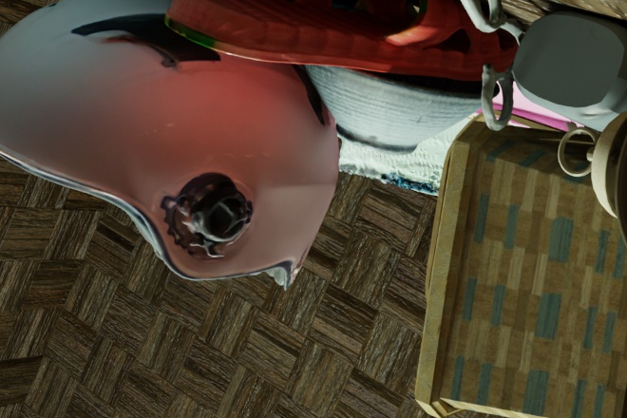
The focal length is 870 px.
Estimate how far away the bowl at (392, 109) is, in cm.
56.1
